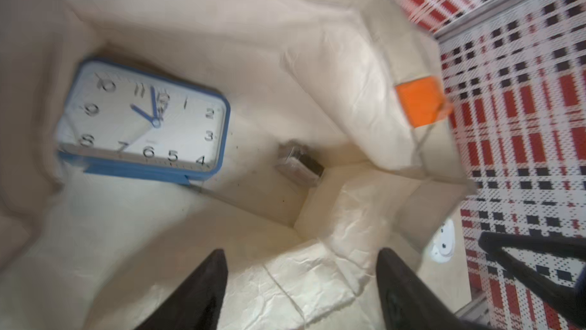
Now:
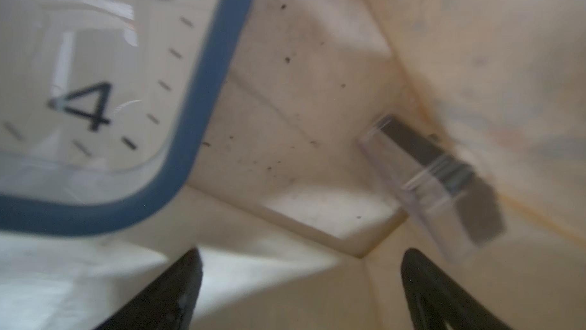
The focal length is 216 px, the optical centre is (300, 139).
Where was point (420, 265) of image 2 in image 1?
on the gripper
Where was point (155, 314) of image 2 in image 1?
on the gripper
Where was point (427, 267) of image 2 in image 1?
on the gripper
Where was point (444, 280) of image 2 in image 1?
on the gripper
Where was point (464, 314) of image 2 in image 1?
on the gripper
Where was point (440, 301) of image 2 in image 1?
on the gripper
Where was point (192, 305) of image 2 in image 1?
on the gripper
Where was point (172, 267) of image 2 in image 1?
on the gripper
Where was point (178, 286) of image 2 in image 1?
on the gripper
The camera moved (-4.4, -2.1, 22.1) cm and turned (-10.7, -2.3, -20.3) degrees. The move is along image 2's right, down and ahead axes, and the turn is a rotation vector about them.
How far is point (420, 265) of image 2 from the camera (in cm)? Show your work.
Match in image 1: it moves with the camera, so can't triangulate
Depth by eye: about 8.3 cm
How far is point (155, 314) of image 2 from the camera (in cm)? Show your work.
Match in image 1: it moves with the camera, so can't triangulate
Depth by eye: about 6.7 cm
